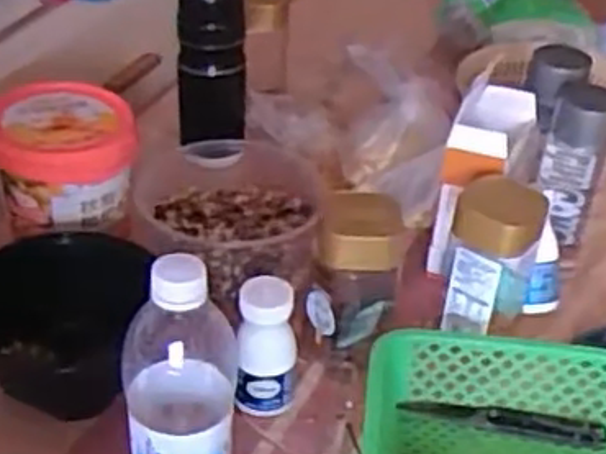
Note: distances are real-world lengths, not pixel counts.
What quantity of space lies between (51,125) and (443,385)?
0.40 metres

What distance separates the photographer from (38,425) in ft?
2.46

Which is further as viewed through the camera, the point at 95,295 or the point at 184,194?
the point at 184,194

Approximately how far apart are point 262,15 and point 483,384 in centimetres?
50.5

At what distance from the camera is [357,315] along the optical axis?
0.82 m

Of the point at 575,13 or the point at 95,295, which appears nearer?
the point at 95,295

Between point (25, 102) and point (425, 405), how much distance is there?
1.454 ft

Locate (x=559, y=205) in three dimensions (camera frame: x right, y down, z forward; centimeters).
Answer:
(23.3, -1.9, 90.6)

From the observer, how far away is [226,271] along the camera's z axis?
82.6cm

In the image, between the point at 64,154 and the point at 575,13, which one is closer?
the point at 64,154

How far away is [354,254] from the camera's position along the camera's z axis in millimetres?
744

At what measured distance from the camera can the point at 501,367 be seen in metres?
0.76

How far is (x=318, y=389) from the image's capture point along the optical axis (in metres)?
0.79

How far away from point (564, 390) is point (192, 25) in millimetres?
489

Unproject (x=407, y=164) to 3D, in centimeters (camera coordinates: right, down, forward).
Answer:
(10.0, -6.0, 95.2)

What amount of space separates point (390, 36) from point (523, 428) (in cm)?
70.8

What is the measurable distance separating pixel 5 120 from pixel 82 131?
7.1 cm

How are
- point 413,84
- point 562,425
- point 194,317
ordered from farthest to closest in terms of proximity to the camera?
point 413,84, point 562,425, point 194,317

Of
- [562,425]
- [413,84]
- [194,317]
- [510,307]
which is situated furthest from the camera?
[413,84]

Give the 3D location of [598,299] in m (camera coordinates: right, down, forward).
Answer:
(0.266, 0.065, 0.893)

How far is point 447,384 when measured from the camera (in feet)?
2.53

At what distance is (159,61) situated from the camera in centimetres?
120.5

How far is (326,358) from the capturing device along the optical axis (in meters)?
0.80
